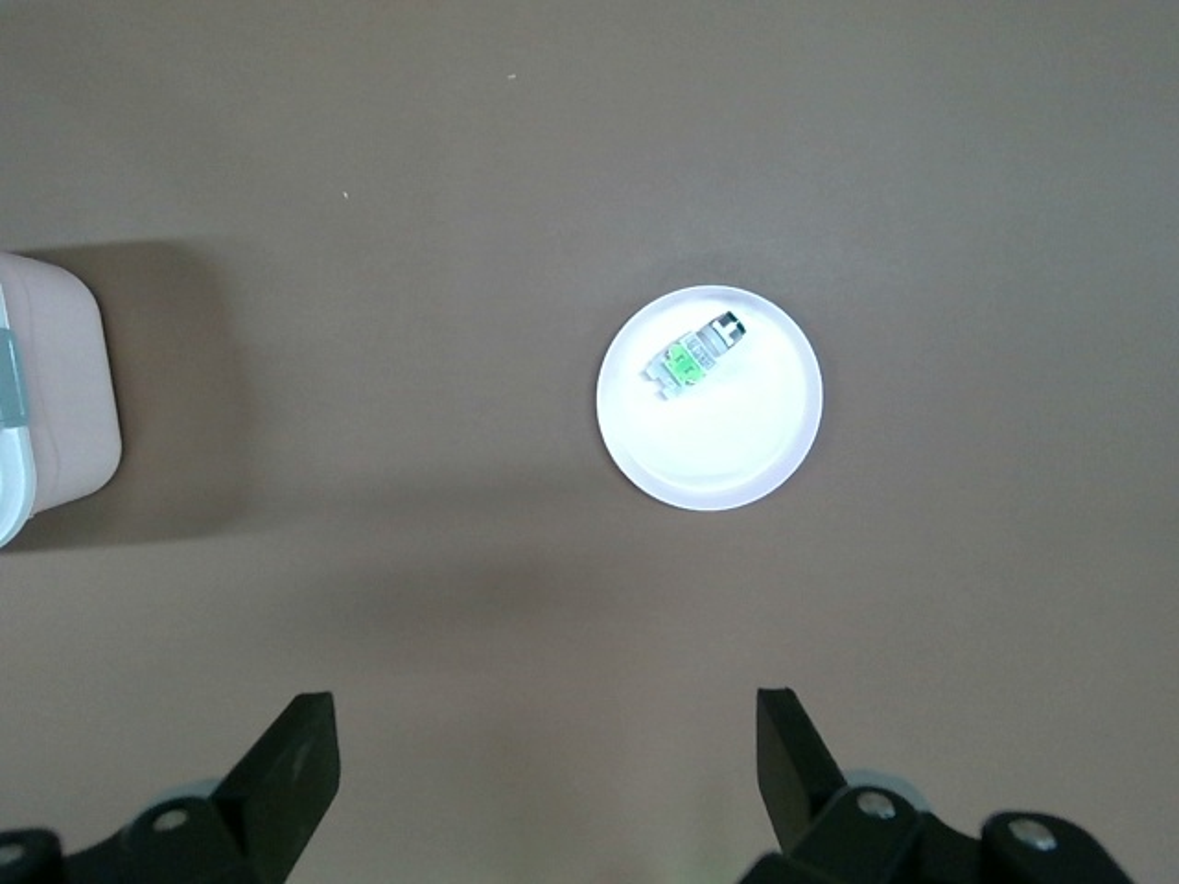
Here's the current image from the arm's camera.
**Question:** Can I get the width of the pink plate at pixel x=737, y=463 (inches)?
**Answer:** Just about 7.3 in.

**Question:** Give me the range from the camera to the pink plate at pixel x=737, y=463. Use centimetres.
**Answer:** Around 60.2 cm.

